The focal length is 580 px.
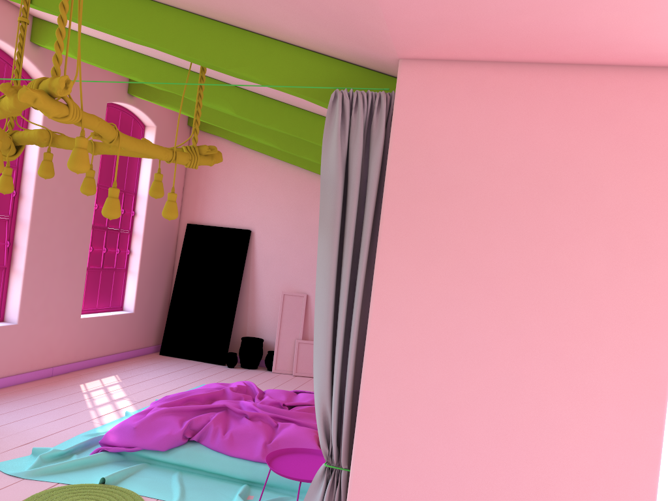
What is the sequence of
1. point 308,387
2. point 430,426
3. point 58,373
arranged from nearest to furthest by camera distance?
point 430,426 → point 58,373 → point 308,387

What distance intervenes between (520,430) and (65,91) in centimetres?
261

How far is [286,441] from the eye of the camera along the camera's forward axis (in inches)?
187

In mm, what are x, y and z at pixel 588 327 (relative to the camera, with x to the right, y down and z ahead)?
(1198, 329, 2722)

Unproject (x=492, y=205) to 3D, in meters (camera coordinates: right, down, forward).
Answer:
(0.78, -0.25, 2.84)

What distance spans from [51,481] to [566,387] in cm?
366

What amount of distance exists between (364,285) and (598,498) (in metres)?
1.52

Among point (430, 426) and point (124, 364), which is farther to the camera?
point (124, 364)

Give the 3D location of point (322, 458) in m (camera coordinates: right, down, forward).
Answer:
(-0.08, 1.46, 4.18)

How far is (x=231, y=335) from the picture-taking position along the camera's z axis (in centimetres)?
928

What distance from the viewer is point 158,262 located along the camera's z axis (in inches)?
370

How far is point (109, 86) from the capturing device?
7.71 m

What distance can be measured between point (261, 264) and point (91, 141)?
5749 mm

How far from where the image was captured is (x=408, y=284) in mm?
2930

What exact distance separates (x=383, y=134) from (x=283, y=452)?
2445 millimetres

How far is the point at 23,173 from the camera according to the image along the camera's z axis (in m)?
6.68

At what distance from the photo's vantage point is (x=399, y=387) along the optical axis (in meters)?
2.92

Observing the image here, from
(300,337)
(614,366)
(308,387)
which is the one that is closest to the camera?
(614,366)

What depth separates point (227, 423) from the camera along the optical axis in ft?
16.3

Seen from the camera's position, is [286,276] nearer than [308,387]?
No

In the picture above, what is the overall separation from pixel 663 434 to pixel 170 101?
23.4 feet

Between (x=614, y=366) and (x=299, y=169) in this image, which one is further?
(x=299, y=169)

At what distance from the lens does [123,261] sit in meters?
8.84
